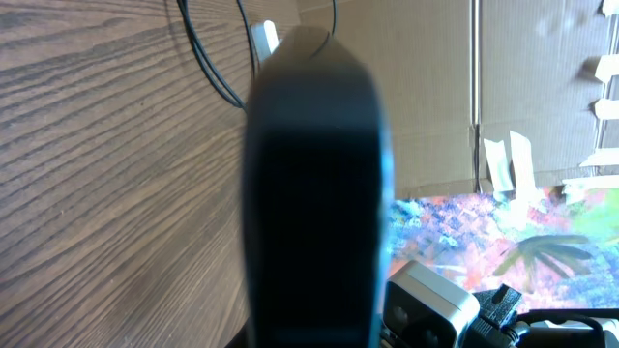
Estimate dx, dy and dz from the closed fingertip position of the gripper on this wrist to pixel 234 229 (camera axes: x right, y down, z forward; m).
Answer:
(-0.087, 0.030, 0.271)

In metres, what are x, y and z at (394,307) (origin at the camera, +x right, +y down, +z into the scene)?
(0.050, 0.078, 0.185)

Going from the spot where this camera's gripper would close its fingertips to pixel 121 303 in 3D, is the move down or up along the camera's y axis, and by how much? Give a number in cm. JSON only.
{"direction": "down", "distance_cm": 5.2}

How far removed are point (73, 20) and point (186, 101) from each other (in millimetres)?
114

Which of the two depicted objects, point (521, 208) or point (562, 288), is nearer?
point (521, 208)

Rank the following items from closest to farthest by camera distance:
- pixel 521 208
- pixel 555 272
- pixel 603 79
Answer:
pixel 603 79
pixel 521 208
pixel 555 272

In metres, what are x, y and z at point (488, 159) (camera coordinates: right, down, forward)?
(0.515, -0.043, 0.900)

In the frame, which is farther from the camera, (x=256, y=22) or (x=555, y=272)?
(x=555, y=272)

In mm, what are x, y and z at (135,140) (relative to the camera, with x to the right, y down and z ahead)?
(-132, -26, 236)

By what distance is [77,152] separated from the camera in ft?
0.625

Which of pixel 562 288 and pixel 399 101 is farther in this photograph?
pixel 562 288

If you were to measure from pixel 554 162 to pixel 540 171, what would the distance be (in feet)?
0.137

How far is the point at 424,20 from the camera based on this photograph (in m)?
0.788

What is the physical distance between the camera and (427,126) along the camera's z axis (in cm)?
88.9

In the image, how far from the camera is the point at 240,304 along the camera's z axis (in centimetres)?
35.9

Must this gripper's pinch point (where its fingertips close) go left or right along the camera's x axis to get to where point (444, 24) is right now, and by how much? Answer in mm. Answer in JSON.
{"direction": "right", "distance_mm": 339}

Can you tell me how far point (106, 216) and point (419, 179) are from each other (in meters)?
0.884

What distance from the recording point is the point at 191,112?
31.1cm

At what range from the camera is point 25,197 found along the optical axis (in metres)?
0.161

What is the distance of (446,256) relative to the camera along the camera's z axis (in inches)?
42.26

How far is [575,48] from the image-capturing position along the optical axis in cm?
76.1

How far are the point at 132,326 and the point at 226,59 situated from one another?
309 mm

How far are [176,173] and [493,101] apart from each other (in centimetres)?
84.9

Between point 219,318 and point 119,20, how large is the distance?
278 millimetres

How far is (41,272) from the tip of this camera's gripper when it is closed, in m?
0.157

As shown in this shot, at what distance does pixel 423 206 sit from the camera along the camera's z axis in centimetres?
101.6

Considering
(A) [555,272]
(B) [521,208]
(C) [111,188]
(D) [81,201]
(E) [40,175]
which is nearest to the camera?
(E) [40,175]
